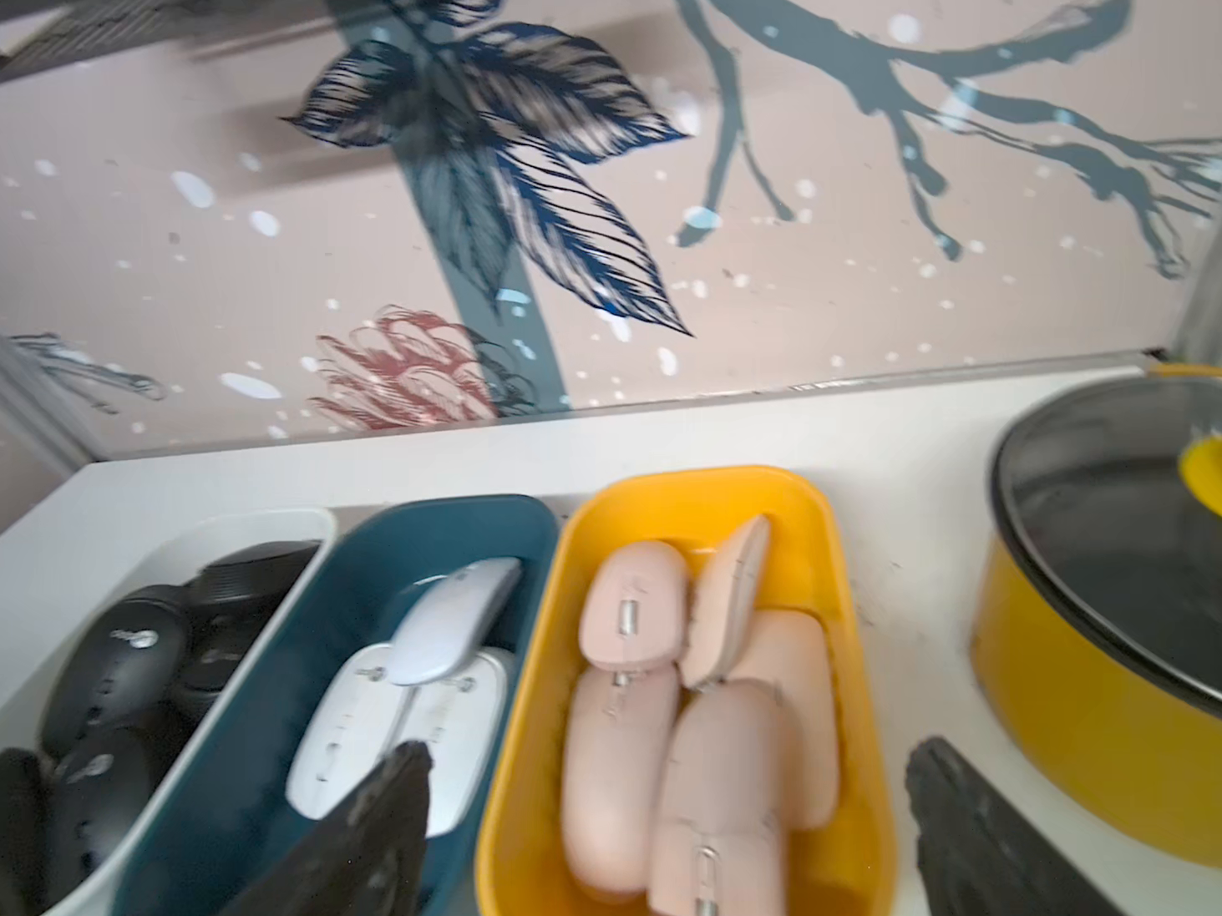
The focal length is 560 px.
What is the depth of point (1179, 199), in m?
0.43
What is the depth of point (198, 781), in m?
0.28
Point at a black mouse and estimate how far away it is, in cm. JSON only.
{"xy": [133, 650], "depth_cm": 33.5}
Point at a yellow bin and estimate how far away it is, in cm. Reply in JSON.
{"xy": [689, 507], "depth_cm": 37.9}
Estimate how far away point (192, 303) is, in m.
0.58
